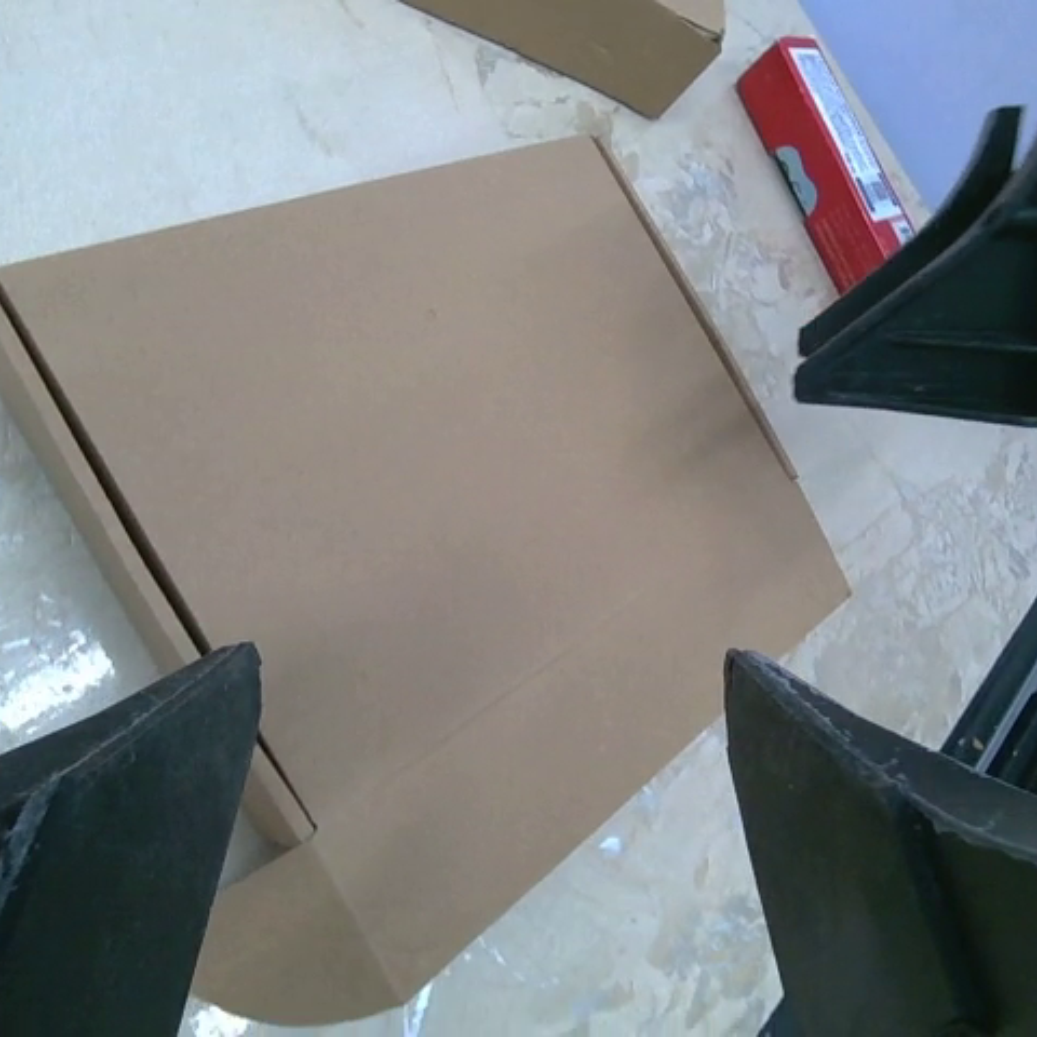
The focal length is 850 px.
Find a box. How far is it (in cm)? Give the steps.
Location: (418, 433)
Endpoints: (322, 194), (548, 870)
Size in the image = sqrt((548 - 322)^2 + (870 - 194)^2) = 713 px
Actual size: about 24.1 cm
Depth = focal length * actual size / size in the image = 850 * 24.1 / 713 = 28.7 cm
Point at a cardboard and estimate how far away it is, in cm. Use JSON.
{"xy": [638, 52], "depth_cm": 45.5}
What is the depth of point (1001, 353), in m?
0.267
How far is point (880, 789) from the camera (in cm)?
8.5
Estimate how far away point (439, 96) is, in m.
0.420
